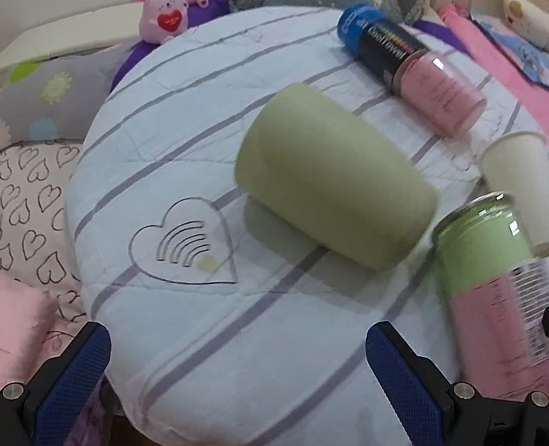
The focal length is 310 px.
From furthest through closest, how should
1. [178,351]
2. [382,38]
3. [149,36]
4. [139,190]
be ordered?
[149,36]
[382,38]
[139,190]
[178,351]

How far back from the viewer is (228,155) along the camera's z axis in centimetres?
22.8

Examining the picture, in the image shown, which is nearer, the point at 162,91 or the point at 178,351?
the point at 178,351

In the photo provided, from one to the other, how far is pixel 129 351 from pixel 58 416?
0.107 meters

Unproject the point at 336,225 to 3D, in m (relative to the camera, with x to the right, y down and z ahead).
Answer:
(0.033, 0.001, 0.163)

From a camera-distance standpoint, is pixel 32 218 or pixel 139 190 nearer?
pixel 139 190

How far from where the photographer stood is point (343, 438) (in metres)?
0.138

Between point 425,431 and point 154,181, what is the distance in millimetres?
214

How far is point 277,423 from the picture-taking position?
5.57 inches

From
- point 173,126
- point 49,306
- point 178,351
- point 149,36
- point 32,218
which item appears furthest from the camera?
point 32,218

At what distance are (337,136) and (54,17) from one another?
5.384 feet

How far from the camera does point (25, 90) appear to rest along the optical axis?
2.421 feet

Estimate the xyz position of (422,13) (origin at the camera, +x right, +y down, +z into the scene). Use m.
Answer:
(0.513, -0.690, 0.786)

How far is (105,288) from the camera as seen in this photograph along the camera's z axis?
174 millimetres

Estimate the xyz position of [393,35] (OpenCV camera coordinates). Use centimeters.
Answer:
(12.4, -18.6, 25.8)

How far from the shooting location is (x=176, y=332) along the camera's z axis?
0.163 m

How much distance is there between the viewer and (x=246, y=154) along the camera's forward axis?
0.164 meters

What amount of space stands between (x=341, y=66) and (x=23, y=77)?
1.094 m

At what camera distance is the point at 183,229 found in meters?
0.194

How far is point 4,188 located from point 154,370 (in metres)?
0.954

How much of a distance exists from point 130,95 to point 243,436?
0.985 ft

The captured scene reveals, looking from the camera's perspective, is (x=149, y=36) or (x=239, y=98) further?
(x=149, y=36)

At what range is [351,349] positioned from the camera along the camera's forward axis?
163 mm
